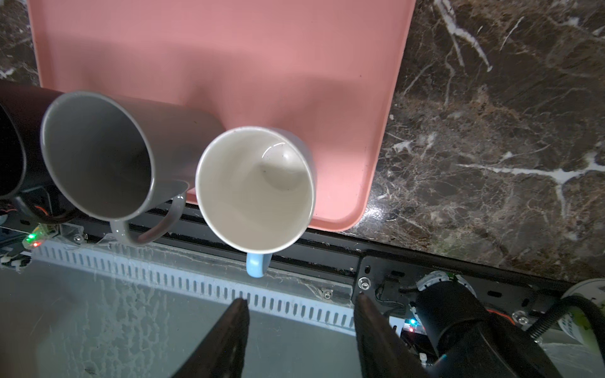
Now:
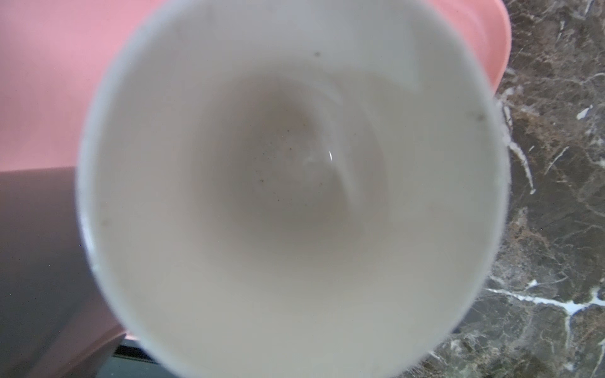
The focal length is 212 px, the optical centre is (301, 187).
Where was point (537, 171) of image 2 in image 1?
[491, 49]
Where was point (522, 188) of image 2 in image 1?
[477, 67]
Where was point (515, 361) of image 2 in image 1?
[502, 230]
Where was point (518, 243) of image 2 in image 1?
[483, 119]
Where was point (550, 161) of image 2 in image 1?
[504, 35]
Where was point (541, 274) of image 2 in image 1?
[516, 145]
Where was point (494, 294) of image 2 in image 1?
[466, 168]
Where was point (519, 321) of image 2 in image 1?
[499, 192]
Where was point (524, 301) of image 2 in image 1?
[501, 173]
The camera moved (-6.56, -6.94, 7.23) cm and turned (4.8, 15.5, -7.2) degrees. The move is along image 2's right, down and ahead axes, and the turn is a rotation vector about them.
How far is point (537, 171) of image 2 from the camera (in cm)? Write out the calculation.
Match in image 1: (491, 49)
Lens distortion: small, but non-square pixels can throw off triangulation
Depth by eye ≈ 17.4 cm
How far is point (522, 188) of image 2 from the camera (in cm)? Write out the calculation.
Match in image 1: (477, 67)
Lens distortion: small, but non-square pixels can throw off triangulation
Depth by eye ≈ 17.5 cm
